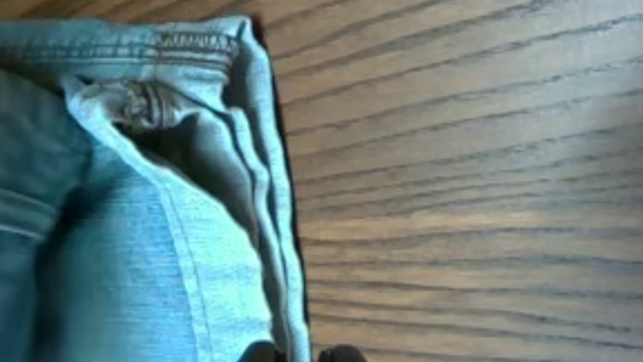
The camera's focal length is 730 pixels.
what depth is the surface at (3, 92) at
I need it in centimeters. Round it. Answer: 24 cm.
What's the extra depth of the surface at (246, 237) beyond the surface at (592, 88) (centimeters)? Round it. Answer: 5 cm.
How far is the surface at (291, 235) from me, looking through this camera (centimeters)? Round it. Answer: 24 cm.
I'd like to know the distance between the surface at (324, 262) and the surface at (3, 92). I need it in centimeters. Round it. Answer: 12 cm.
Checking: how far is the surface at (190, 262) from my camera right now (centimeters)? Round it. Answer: 26 cm.
